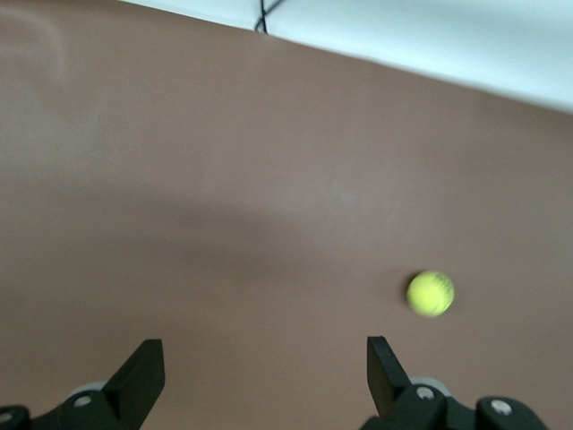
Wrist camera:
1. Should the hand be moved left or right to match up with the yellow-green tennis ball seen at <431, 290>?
Right
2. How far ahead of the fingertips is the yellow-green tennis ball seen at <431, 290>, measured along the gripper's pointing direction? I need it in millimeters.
363 millimeters
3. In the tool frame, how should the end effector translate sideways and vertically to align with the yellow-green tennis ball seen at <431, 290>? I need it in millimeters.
Right 236 millimeters / down 99 millimeters
